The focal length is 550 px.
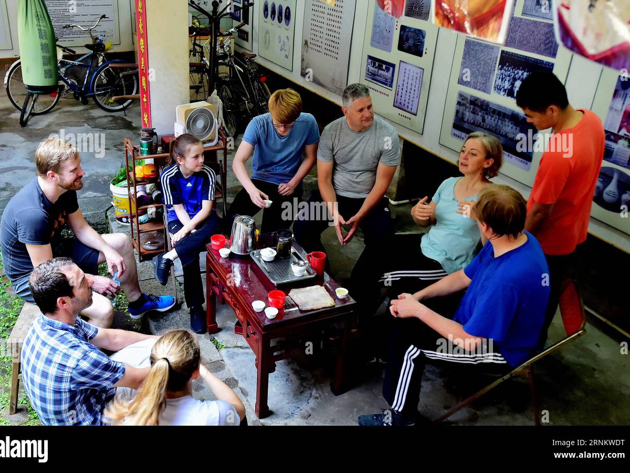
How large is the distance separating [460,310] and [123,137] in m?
5.69

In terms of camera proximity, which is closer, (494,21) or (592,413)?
(592,413)

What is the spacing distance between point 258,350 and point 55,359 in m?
1.10

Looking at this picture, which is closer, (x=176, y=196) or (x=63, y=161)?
(x=63, y=161)

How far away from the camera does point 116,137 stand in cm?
726

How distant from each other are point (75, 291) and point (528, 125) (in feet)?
11.9

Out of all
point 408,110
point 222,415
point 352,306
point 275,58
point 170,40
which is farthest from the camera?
point 275,58

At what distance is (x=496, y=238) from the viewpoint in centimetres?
282

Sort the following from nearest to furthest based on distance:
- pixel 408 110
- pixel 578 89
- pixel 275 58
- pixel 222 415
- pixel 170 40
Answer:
pixel 222 415 < pixel 578 89 < pixel 170 40 < pixel 408 110 < pixel 275 58

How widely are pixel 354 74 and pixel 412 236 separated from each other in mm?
3005

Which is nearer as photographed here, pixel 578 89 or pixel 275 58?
pixel 578 89

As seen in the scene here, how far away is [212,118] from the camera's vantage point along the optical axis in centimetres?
498

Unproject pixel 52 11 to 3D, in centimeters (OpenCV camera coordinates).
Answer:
(-403, -345, 846)

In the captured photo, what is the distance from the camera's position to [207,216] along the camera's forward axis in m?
4.22

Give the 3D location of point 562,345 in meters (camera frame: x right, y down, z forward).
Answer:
(1.32, 0.58, 2.97)

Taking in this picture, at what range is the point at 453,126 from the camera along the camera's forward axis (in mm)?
5232

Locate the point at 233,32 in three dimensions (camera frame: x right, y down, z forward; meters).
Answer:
(-1.18, -2.96, 8.03)

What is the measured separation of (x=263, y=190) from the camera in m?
4.63

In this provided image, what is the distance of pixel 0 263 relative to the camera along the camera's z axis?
4.79 meters

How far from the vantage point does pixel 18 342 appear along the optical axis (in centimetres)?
313

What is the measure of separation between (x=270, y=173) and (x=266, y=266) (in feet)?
4.25

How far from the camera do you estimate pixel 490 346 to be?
2.87m

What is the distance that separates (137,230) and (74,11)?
18.9 feet
